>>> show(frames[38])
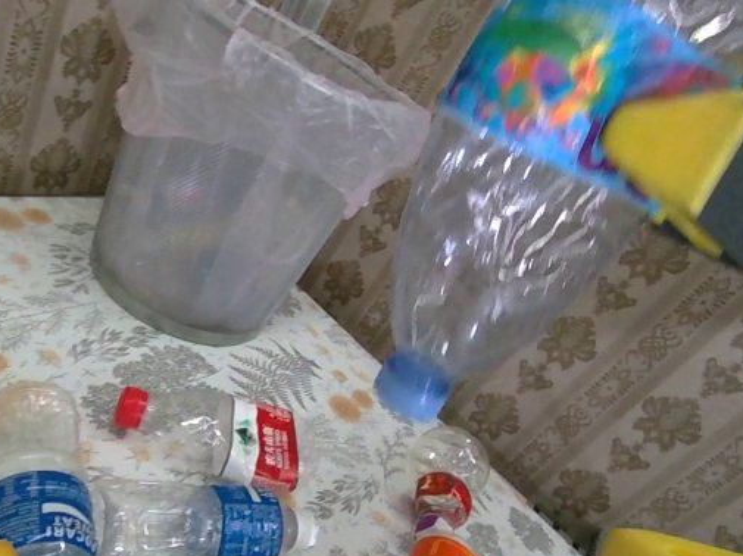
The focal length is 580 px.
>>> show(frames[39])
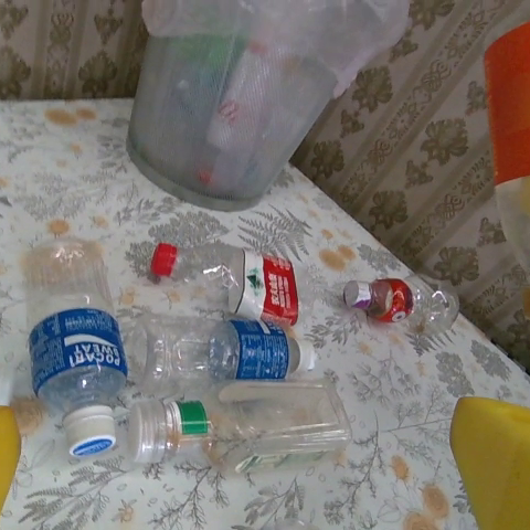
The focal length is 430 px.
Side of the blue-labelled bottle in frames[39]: left.
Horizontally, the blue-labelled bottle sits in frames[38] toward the left.
